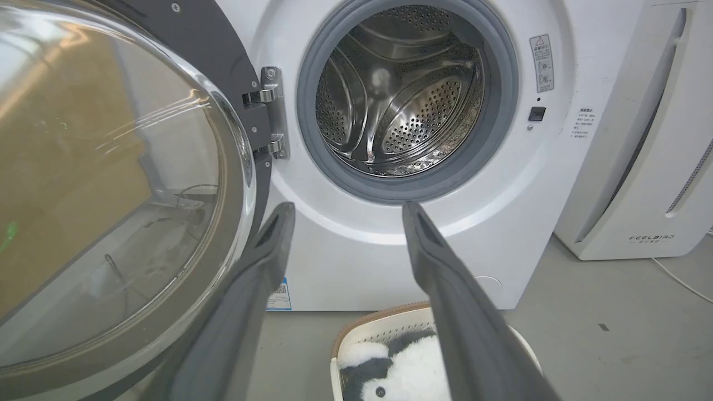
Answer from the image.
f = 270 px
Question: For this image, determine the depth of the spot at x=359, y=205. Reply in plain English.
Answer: The depth of the spot at x=359, y=205 is 50.2 cm.

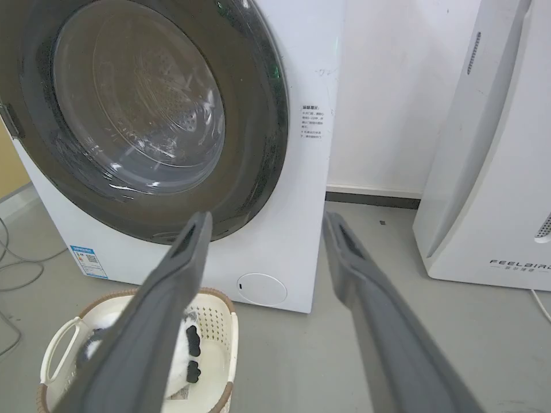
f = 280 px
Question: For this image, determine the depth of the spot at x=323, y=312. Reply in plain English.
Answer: The depth of the spot at x=323, y=312 is 68.0 cm.

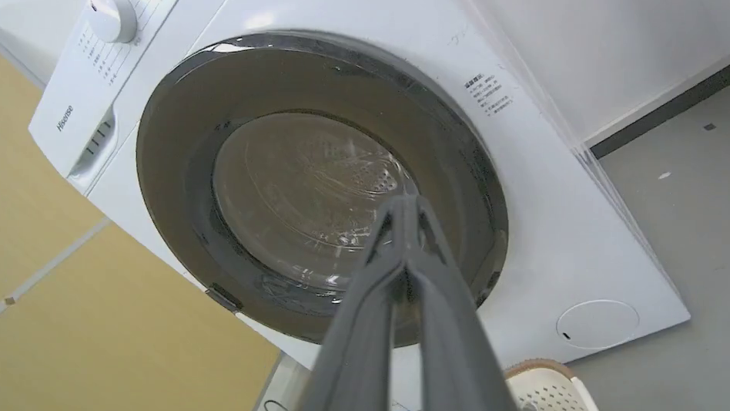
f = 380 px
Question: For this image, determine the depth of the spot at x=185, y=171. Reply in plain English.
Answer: The depth of the spot at x=185, y=171 is 51.9 cm.

